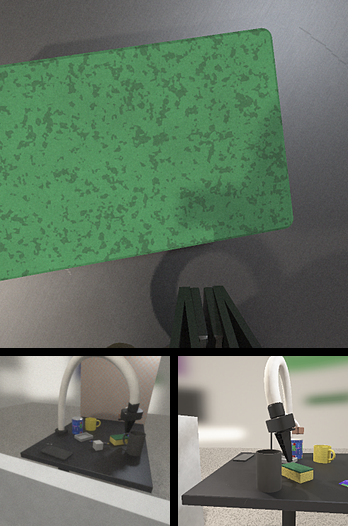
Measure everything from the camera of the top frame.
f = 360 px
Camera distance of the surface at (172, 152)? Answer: Around 112 millimetres.
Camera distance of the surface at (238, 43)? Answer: Around 112 millimetres.
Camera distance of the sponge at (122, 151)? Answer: Around 110 millimetres.
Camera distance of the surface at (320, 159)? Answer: Around 161 millimetres.
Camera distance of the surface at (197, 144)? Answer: Around 113 millimetres.
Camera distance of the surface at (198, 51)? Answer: Around 110 millimetres.
